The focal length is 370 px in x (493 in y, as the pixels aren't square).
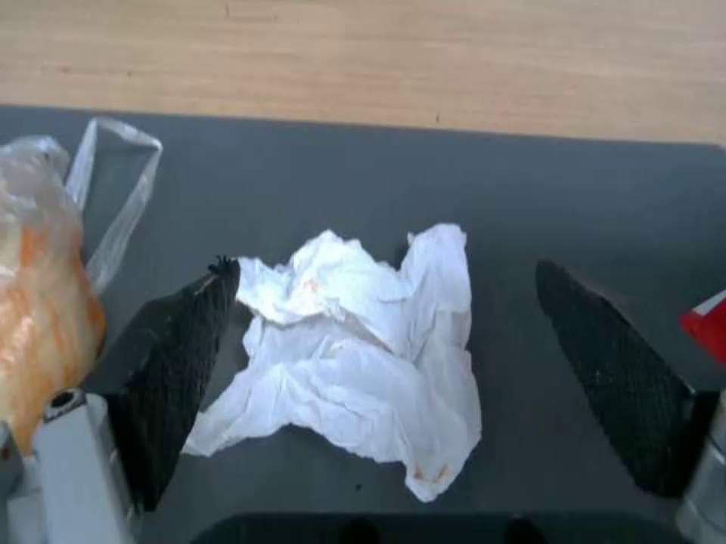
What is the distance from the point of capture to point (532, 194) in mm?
238

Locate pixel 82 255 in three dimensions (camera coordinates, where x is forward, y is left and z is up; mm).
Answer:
(170, 132, 8)

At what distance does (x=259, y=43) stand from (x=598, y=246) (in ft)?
0.83

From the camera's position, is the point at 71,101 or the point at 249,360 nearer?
the point at 249,360

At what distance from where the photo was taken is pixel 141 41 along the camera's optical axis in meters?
0.25

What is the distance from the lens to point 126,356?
77mm

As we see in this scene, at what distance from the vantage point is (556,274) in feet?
0.37

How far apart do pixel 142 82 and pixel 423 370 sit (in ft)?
0.72

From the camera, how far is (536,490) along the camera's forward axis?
0.501 ft

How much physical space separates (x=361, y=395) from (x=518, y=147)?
0.611 ft

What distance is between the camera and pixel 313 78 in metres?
0.26

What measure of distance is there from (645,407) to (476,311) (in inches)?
4.28

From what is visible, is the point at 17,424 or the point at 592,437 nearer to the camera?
the point at 17,424

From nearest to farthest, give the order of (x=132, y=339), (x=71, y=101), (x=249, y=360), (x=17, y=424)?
(x=132, y=339), (x=17, y=424), (x=249, y=360), (x=71, y=101)

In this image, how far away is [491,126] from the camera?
26.5 cm

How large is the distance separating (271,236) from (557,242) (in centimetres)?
16.8

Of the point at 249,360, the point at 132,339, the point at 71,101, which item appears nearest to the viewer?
the point at 132,339

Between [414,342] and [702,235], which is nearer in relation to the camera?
[414,342]

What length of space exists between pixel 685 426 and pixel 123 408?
0.11m

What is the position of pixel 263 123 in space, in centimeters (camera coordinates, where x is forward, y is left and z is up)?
(23.0, 6.4, 7.3)

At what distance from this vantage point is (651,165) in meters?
0.27

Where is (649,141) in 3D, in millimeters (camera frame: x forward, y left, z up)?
(289, -226, 81)

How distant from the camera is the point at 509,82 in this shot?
29.8cm
